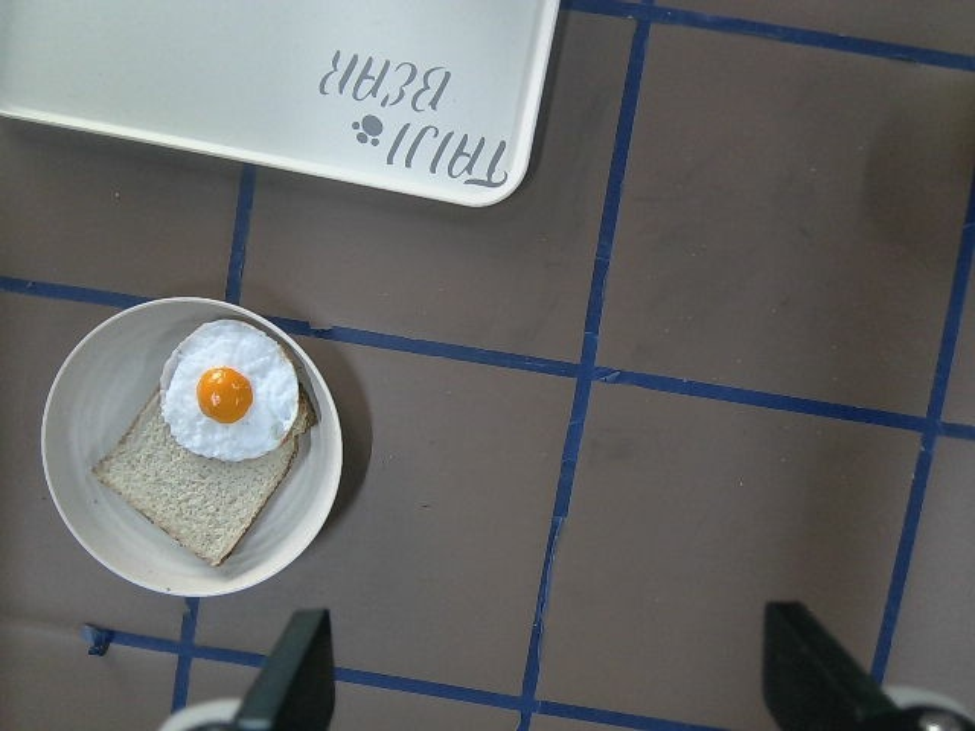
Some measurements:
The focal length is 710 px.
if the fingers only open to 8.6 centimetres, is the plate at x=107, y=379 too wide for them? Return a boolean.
true
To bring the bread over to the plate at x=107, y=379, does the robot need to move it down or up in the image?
up
